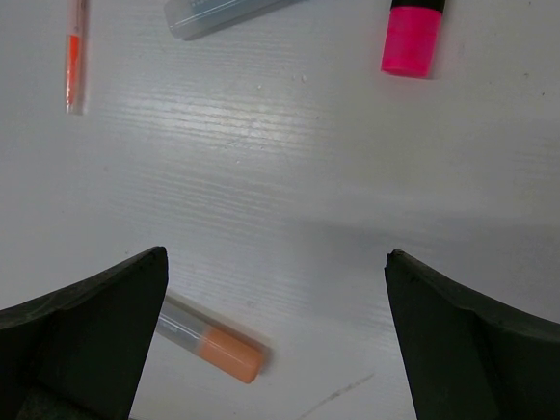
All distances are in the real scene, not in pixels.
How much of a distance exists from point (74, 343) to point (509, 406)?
0.091m

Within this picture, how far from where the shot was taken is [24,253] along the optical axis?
30.4 cm

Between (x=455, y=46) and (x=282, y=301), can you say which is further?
(x=282, y=301)

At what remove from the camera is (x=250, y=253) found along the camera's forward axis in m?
0.257

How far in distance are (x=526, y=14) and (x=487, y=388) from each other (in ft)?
0.681

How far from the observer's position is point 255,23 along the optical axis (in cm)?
23.0

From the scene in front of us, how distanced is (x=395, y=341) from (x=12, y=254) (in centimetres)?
30.2

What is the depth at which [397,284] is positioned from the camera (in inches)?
5.17

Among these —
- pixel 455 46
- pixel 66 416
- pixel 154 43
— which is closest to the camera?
pixel 66 416

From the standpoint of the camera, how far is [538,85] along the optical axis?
20.0 centimetres

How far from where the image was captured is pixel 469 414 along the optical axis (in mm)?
78

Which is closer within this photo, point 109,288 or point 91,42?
point 109,288

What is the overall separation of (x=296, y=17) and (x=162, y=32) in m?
0.089

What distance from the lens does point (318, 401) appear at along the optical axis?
0.864ft

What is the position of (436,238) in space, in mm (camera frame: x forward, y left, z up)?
(226, -94, -17)

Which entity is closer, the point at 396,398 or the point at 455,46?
the point at 455,46

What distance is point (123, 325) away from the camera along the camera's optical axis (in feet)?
0.370

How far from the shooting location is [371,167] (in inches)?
8.98

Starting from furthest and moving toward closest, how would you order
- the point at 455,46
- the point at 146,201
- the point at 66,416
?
the point at 146,201 → the point at 455,46 → the point at 66,416

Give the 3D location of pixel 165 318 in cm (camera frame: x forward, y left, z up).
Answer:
(27.0, 8.1, -7.7)

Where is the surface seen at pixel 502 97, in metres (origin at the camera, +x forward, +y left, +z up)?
(0.205, -0.124, 0.062)

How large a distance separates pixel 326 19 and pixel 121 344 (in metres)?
0.200

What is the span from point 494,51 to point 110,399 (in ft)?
0.776
